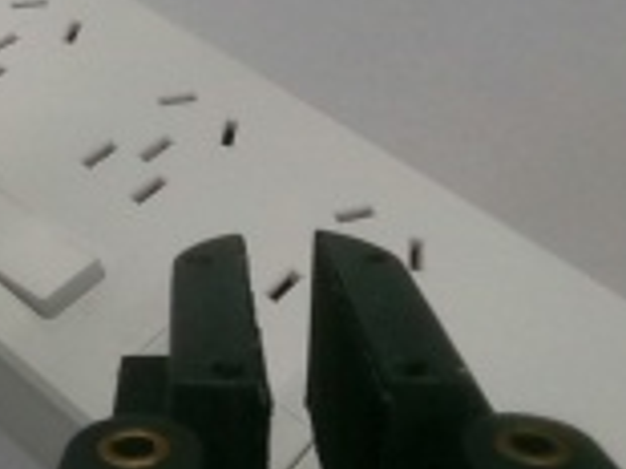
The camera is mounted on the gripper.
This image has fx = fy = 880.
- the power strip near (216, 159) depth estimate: 167 millimeters
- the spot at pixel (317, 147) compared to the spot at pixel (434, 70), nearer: the spot at pixel (317, 147)
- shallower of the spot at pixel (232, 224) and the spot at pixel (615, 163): the spot at pixel (232, 224)
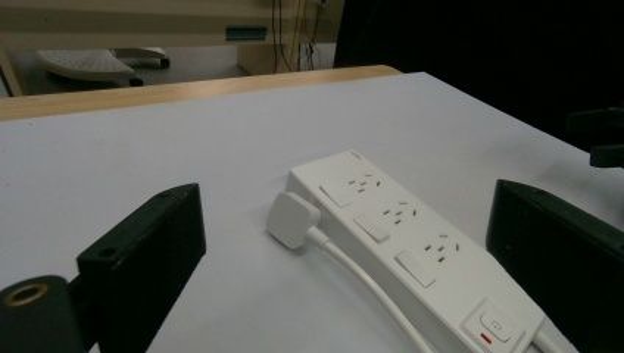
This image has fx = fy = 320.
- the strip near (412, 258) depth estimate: 232 millimeters
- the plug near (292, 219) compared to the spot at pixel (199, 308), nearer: the spot at pixel (199, 308)
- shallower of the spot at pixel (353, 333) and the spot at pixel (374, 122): the spot at pixel (353, 333)
